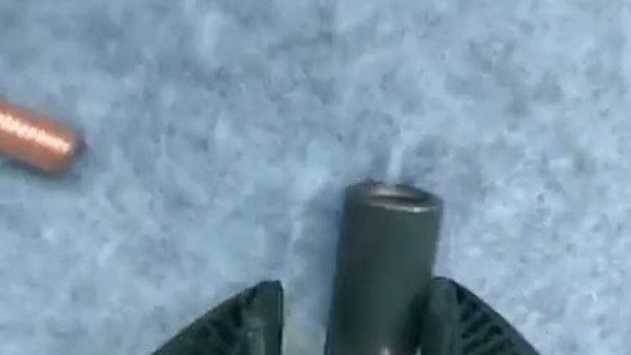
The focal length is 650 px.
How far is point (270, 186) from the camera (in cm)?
13.3
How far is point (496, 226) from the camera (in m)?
0.14
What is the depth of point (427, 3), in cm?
12.7
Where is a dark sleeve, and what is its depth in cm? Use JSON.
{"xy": [380, 272], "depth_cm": 12.3}
